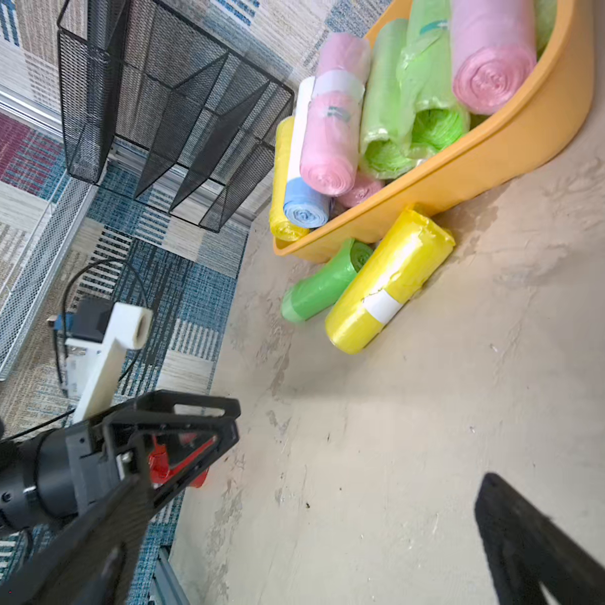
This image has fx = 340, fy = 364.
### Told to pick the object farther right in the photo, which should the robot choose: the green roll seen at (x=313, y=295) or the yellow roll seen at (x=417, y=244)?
the yellow roll

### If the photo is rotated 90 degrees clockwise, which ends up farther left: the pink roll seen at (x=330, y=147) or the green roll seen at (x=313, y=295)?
the green roll

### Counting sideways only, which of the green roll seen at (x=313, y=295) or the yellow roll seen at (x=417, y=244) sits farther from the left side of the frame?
the yellow roll

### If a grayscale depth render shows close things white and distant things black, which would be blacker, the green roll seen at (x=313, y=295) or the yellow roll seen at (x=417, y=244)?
the green roll

